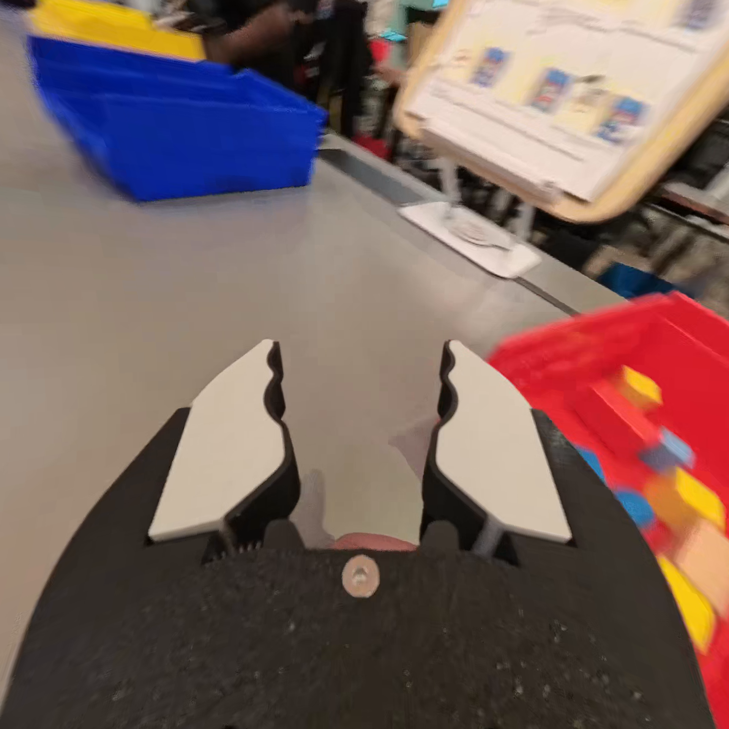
> I'd like to know the distance between the red bin @ x=615, y=355 and point x=396, y=421. Roughly is fine.
26 cm
> What's the spatial distance between point x=623, y=449 and point x=268, y=270? Roughly is fine.
39 cm
> Between point x=471, y=472 and point x=492, y=417, what's the distance? Roughly is fine.
2 cm
> Distance of point x=428, y=579 from the lens? Roughly is fine.
5 cm
> the depth at the red bin @ x=615, y=355? Roughly is fine.
32 cm
> how far is point x=291, y=432 from point x=428, y=579 in real life
Roughly is fine.
18 cm
> I want to know how far point x=623, y=449 is from the camera. Roughly is fine.
27 cm
